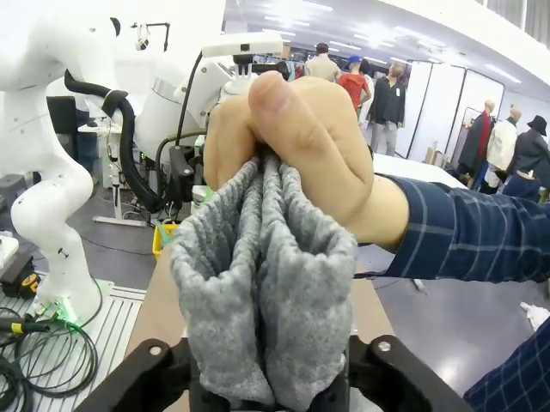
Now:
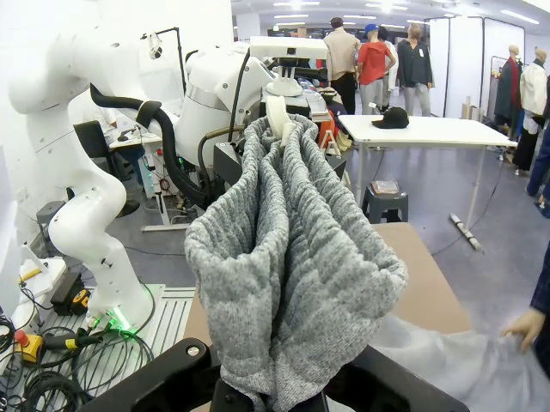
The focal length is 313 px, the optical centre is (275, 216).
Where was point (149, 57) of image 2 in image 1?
[134, 47]
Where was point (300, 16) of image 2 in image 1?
[287, 34]
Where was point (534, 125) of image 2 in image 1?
[495, 179]
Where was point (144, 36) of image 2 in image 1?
[135, 25]
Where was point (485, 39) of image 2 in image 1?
[463, 90]
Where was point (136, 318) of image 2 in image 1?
[83, 311]
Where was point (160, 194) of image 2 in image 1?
[117, 186]
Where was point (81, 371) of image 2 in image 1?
[23, 357]
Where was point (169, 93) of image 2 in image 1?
[147, 86]
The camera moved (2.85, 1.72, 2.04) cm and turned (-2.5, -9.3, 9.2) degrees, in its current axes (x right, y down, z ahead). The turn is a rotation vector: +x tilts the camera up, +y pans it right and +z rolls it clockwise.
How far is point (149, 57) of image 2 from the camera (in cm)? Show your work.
In image 1: (134, 47)
Lens distortion: too large to triangulate
Depth ≈ 219.5 cm
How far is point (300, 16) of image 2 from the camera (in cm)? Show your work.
In image 1: (287, 34)
Lens distortion: too large to triangulate
Depth ≈ 511.5 cm
